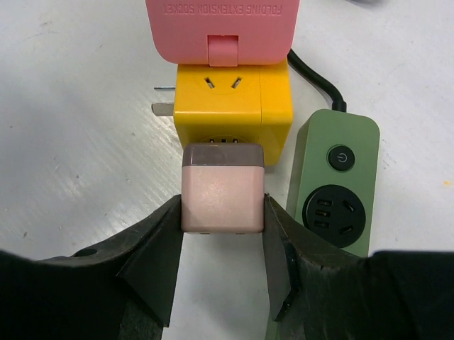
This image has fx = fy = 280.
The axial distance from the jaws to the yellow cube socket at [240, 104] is 3 centimetres.
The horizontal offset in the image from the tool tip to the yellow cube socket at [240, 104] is 1 centimetre to the right.
